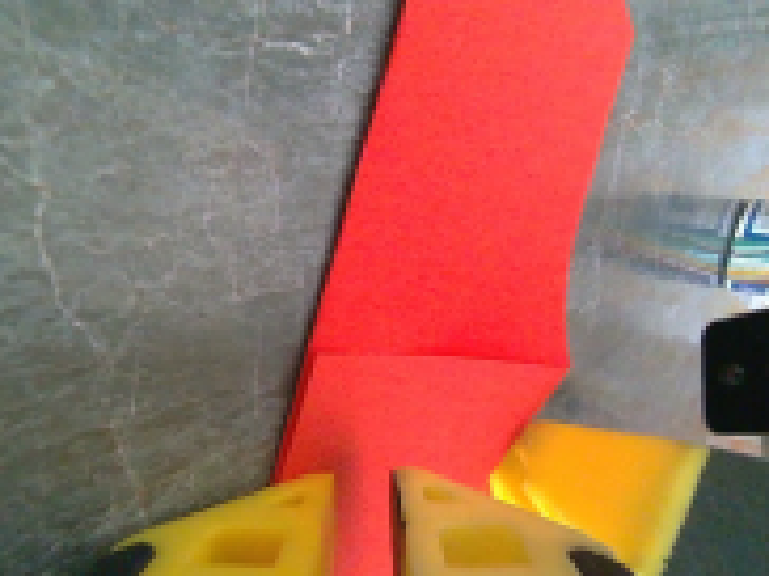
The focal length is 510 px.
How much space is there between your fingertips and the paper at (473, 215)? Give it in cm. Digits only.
6
